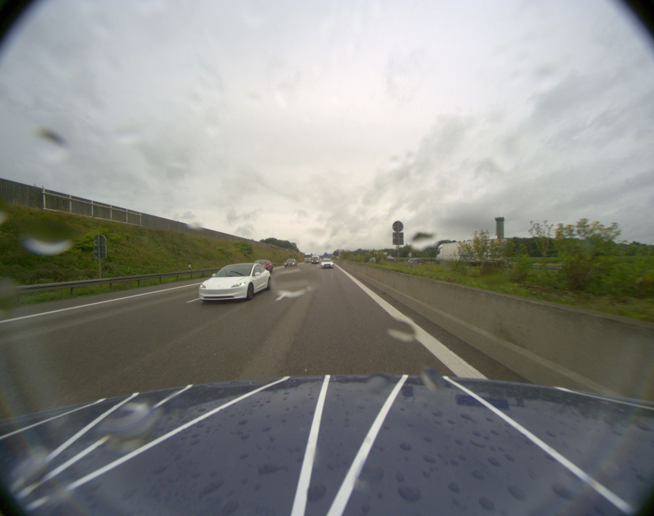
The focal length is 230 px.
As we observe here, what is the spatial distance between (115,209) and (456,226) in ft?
143

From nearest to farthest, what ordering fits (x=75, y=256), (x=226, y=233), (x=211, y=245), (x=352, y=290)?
(x=352, y=290) < (x=75, y=256) < (x=211, y=245) < (x=226, y=233)

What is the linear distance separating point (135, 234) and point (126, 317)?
2564 centimetres

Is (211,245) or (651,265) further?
(211,245)

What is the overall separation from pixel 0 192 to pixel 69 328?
22836 mm

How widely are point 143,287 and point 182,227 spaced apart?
1107 inches

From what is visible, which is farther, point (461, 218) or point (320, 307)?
point (461, 218)

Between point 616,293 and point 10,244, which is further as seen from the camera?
point 10,244

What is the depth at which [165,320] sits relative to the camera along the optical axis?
22.2 ft

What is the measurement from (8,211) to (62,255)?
545cm

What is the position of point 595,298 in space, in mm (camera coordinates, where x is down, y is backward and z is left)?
(624, -3786, -4397)

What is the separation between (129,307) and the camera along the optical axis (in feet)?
29.3

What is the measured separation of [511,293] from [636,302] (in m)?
1.47

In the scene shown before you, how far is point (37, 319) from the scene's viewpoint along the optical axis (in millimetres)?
7285

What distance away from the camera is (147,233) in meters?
28.3

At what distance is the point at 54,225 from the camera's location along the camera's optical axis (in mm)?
18881

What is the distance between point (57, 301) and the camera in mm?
11038

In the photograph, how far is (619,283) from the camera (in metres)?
3.89

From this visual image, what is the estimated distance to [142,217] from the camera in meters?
31.3

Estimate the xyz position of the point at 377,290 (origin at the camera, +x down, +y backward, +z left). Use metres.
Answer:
(1.44, -11.17, -2.38)

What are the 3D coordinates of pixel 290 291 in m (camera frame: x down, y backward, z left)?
(1.60, -11.85, 1.96)

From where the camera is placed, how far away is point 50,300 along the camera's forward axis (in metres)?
10.5

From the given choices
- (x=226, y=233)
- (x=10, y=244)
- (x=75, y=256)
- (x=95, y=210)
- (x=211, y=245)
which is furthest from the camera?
(x=226, y=233)
